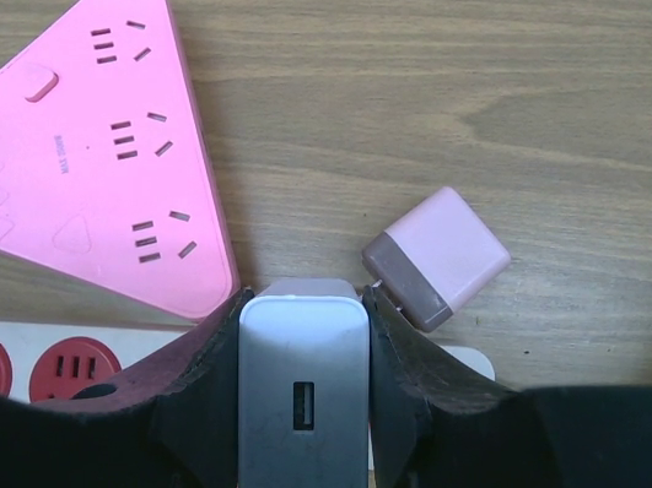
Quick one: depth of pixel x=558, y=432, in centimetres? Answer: 3.2 centimetres
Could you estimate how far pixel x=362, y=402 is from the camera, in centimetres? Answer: 11.3 centimetres
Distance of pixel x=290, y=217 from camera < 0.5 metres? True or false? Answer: true
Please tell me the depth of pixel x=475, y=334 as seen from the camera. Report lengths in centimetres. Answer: 20.6 centimetres
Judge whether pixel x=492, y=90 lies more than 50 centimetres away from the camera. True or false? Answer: false
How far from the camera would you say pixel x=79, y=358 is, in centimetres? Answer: 18.2 centimetres
